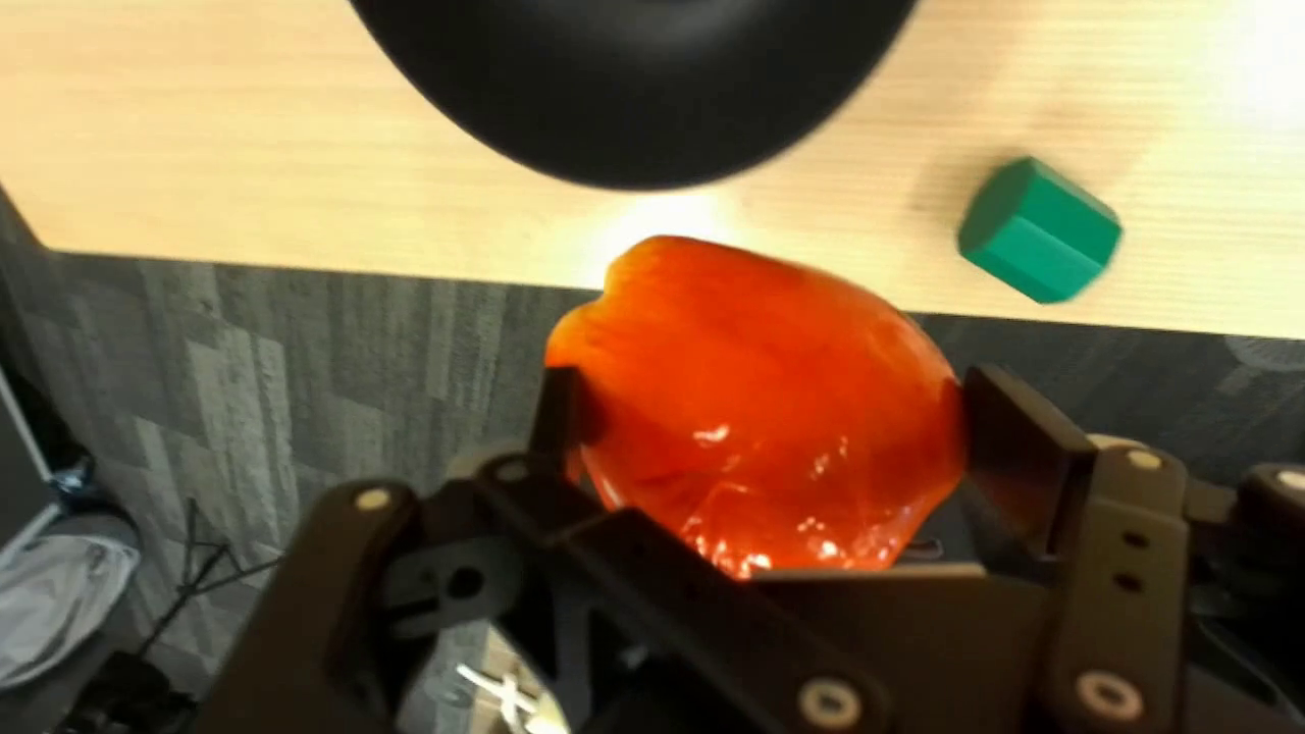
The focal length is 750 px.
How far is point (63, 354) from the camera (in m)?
1.789
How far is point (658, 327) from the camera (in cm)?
14.7
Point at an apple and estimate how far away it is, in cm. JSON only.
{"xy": [754, 398], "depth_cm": 13.6}
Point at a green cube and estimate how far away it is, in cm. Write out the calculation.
Location: (1043, 233)
Edges: (977, 193), (1102, 274)
Span in the image = sqrt((1102 - 977)**2 + (274 - 193)**2) = 149 px
Physical span ~ 5.4 cm
Depth = focal length * physical span / span in the image = 750 * 5.4 / 149 = 27.2 cm
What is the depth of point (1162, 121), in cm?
26.1
